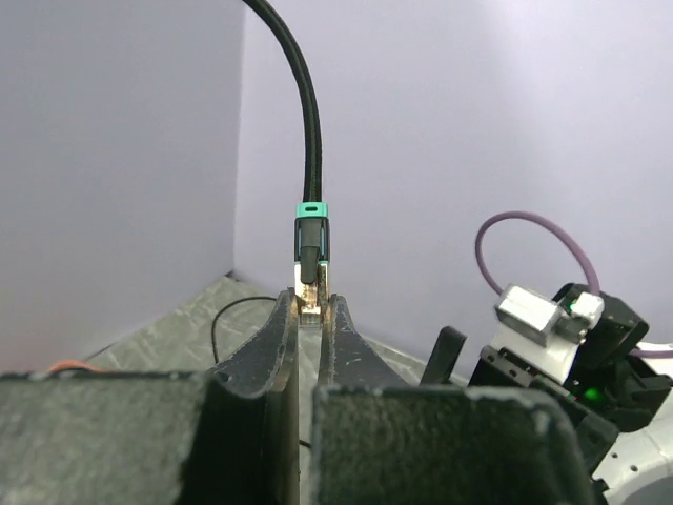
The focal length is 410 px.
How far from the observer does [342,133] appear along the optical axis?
785 millimetres

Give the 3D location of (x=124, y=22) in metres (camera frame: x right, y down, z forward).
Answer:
(-0.296, -0.327, 0.572)

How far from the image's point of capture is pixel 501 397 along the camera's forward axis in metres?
0.033

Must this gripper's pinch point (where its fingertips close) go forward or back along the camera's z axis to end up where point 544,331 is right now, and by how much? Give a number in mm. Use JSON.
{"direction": "forward", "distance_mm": 141}

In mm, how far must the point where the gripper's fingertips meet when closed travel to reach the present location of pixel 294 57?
93

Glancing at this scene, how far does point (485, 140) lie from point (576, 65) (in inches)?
6.30

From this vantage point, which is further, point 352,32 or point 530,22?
point 352,32

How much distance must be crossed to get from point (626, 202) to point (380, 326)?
517 millimetres

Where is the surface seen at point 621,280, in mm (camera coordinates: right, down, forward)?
(478, 42, 678)

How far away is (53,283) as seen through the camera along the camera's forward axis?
2.017 feet

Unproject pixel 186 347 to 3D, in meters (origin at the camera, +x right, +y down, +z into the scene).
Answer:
(-0.286, 0.178, 0.789)

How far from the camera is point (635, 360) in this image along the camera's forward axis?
40.3 cm

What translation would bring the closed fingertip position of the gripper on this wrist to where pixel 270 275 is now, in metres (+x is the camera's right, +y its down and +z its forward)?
(-0.150, 0.031, 0.852)

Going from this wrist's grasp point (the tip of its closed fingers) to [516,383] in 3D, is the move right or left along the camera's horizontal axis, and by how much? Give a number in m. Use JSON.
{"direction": "right", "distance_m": 0.146}

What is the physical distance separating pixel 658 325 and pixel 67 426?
850 mm

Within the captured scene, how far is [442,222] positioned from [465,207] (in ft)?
0.168

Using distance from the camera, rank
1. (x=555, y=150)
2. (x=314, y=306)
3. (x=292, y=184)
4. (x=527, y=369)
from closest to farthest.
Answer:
(x=314, y=306) < (x=527, y=369) < (x=555, y=150) < (x=292, y=184)

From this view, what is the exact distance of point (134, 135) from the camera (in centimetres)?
64.9

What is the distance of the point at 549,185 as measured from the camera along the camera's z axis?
2.191ft

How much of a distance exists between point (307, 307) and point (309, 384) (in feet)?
0.196

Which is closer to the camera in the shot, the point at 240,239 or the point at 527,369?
the point at 527,369

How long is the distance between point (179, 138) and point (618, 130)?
711 millimetres

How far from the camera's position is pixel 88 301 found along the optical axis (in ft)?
2.250

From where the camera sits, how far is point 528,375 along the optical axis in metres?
0.318

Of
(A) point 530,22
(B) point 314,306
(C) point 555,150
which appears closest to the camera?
(B) point 314,306

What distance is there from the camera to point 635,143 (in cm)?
59.4

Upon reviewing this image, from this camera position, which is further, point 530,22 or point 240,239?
point 240,239
